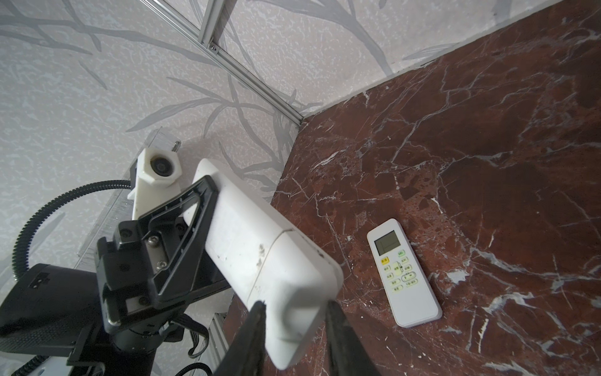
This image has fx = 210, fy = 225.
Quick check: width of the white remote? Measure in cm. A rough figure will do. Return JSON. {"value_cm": 5}
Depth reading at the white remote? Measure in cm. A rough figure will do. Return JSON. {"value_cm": 26}
